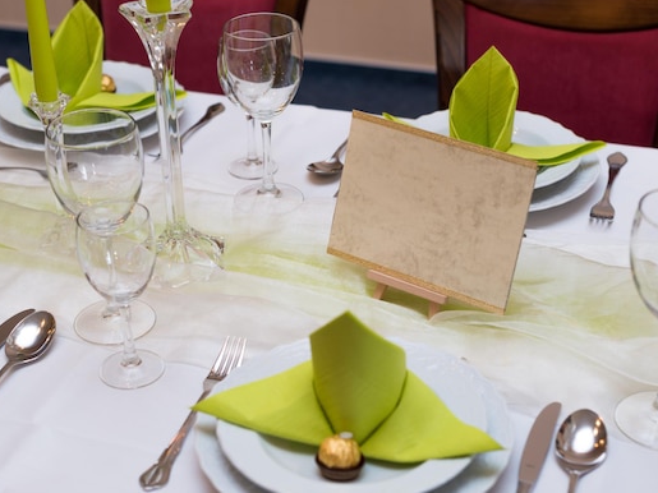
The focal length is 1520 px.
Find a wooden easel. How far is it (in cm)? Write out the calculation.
Location: (406, 288)
Edges: (367, 276), (443, 303)
Apparent span = sqrt((443 - 367)**2 + (303 - 276)**2) = 81 px
Physical span ~ 8.2 cm
Depth = focal length * physical span / apparent span = 1520 * 8.2 / 81 = 153.9 cm
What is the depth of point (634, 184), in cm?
176.4
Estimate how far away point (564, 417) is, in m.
1.393
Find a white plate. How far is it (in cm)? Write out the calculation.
Location: (521, 134)
Edges: (410, 121), (579, 159)
Apparent span = sqrt((579 - 410)**2 + (159 - 121)**2) = 173 px
Physical span ~ 20.9 cm
Depth = focal length * physical span / apparent span = 1520 * 20.9 / 173 = 183.6 cm
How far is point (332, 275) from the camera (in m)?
1.579
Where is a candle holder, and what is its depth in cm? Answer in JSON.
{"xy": [176, 231], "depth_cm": 162.8}
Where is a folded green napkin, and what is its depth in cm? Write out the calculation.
Location: (353, 400)
Edges: (199, 402), (498, 443)
Apparent span = sqrt((498 - 199)**2 + (443 - 402)**2) = 302 px
Physical span ~ 26.3 cm
Depth = focal length * physical span / apparent span = 1520 * 26.3 / 302 = 132.4 cm
